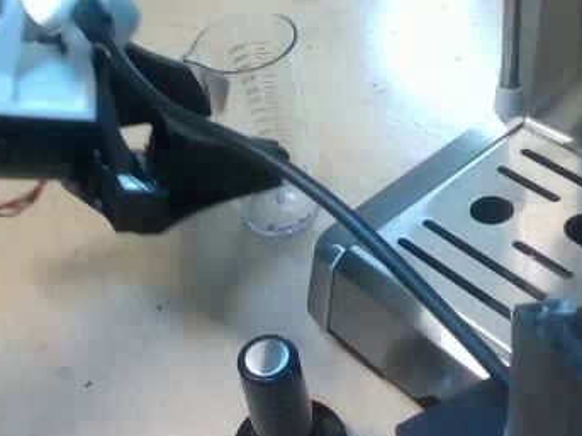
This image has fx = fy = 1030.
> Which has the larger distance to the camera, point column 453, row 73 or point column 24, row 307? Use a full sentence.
In terms of distance to the camera, between point column 453, row 73 and point column 24, row 307 the larger belongs to point column 453, row 73.
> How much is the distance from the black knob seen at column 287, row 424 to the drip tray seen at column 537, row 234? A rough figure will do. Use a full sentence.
The black knob seen at column 287, row 424 and the drip tray seen at column 537, row 234 sit about 135 mm from each other.
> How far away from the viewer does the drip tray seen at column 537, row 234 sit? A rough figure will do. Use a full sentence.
The drip tray seen at column 537, row 234 lies at roughly 453 mm from the camera.
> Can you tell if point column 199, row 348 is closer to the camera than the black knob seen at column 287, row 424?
no
